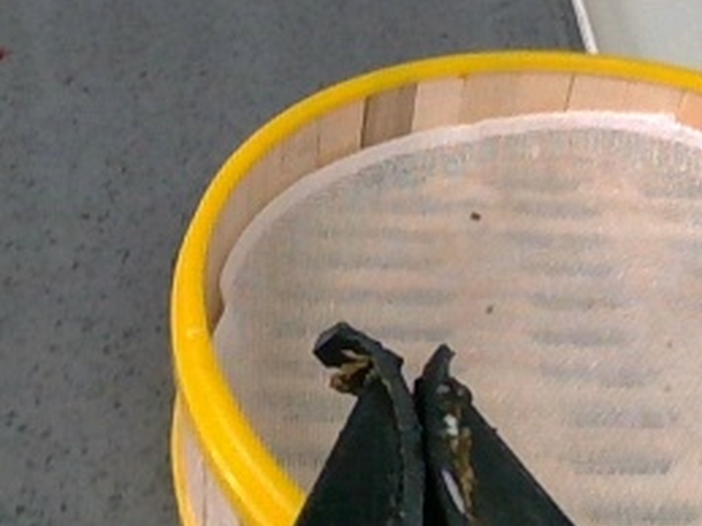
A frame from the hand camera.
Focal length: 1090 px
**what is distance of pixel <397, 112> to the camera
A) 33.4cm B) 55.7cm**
A) 33.4cm

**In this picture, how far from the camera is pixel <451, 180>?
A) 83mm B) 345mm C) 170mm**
B) 345mm

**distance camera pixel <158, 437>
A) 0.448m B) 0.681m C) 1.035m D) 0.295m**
D) 0.295m

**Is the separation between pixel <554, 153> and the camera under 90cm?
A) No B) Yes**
B) Yes

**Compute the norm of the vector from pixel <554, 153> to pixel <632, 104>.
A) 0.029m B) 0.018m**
A) 0.029m

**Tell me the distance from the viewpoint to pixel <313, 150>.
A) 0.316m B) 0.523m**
A) 0.316m

